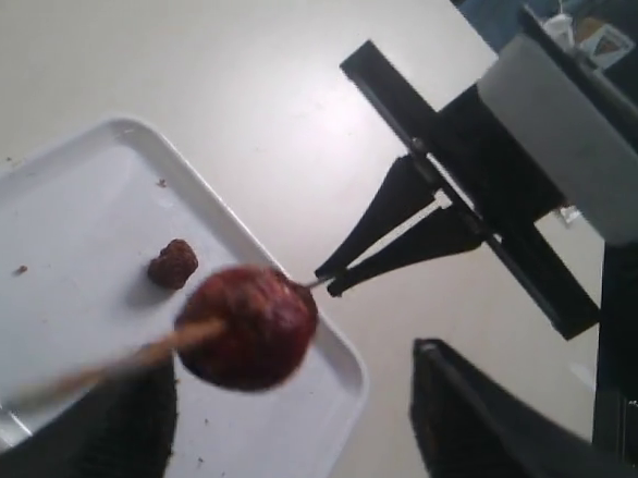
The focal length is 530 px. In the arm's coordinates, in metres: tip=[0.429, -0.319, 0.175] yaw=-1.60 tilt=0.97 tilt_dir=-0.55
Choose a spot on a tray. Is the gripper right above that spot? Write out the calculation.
Tray: at (80, 212)
Going straight down, the gripper lands at: (52, 442)
Gap right in the picture ≈ -0.007 m, after correcting for the viewing angle (in raw pixels, the point is right of the landing spot)
Gap up in the picture ≈ 0.127 m
Picture right, in the arm's axes = (cos(yaw), sin(yaw)) = (cos(-1.60), sin(-1.60)) = (-0.029, -1.000)
Picture up, in the arm's axes = (-sin(yaw), cos(yaw)) = (1.000, -0.029)
Move = gap right * picture right + gap up * picture up = -0.007 * (-0.029, -1.000) + 0.127 * (1.000, -0.029) = (0.127, 0.003) m
Goal = tip + move = (0.429, -0.319) + (0.127, 0.003) = (0.556, -0.316) m
Distance to move = sqrt(0.127^2 + 0.003^2) = 0.127 m
Lined up (within 0.02 m)? 0.127 >= 0.02, so no
